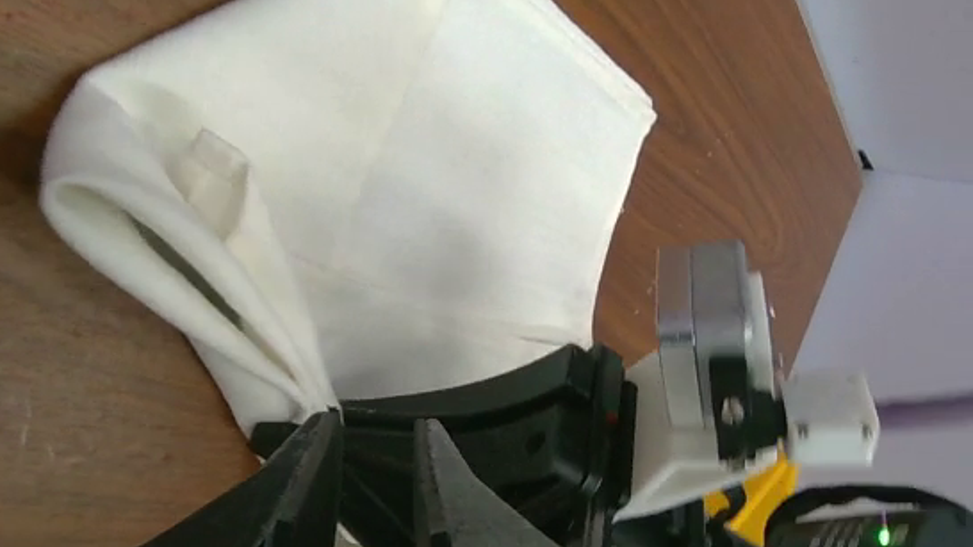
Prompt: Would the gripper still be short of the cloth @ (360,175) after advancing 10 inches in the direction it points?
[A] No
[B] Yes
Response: A

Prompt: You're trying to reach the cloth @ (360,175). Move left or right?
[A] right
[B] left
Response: B

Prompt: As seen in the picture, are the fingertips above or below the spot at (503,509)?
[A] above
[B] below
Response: A

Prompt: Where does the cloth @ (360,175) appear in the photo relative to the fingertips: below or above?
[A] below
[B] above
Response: B

